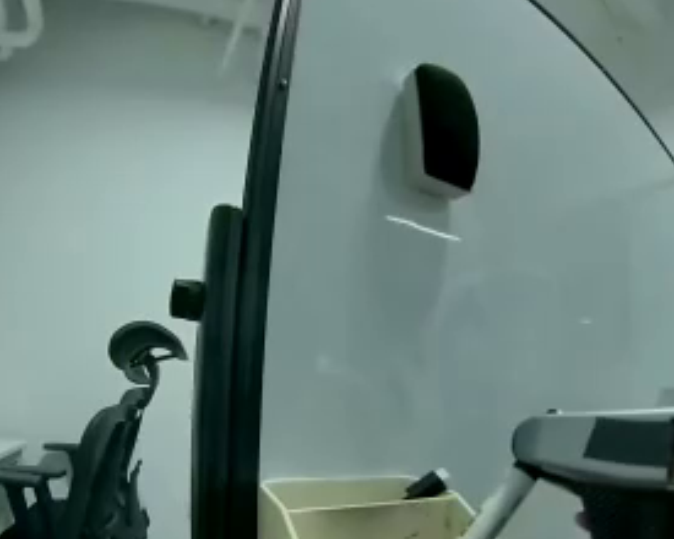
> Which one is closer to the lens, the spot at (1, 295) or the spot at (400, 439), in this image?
the spot at (400, 439)
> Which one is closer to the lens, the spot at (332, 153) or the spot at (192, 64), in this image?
the spot at (332, 153)
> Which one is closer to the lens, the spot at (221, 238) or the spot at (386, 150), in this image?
the spot at (221, 238)
